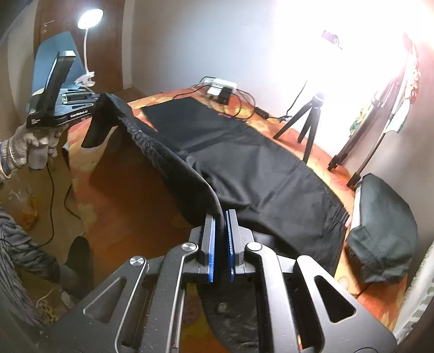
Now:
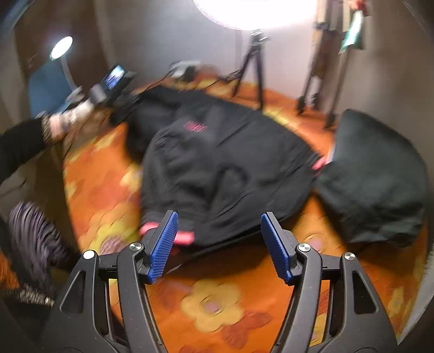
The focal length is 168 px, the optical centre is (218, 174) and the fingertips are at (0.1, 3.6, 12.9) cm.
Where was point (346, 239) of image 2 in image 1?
[362, 281]
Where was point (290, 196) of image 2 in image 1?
[331, 251]
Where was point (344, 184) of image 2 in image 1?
[367, 242]
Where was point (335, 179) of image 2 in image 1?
[362, 239]
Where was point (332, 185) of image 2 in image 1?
[360, 244]
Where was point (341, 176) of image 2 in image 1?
[367, 237]
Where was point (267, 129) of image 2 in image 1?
[313, 184]
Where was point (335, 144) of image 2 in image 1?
[356, 204]
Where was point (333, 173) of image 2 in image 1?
[362, 235]
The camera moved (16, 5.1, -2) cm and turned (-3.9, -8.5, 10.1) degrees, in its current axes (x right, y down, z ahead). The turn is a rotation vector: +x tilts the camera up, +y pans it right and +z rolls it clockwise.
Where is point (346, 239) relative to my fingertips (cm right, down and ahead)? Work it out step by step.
In image 1: (362, 281)
Lens distortion: too large to triangulate
Estimated depth ≈ 18.1 cm
Right of the camera ≈ 19.0 cm
Down from the camera ≈ 9.7 cm
From the fingertips = (right, down, depth) - fingertips = (19.0, 9.7, 18.1) - (0.1, 3.6, 12.9) = (18.9, 6.1, 5.2) cm
Between the fingers? no
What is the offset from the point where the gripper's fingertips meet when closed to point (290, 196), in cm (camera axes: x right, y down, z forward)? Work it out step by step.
In image 1: (331, 251)
Lens distortion: too large to triangulate
Estimated depth ≈ 23.0 cm
Right of the camera ≈ 10.6 cm
Down from the camera ≈ 3.3 cm
From the fingertips = (right, down, depth) - fingertips = (10.6, 3.3, 23.0) - (0.1, 3.6, 12.9) = (10.5, -0.3, 10.1) cm
Between the fingers? no
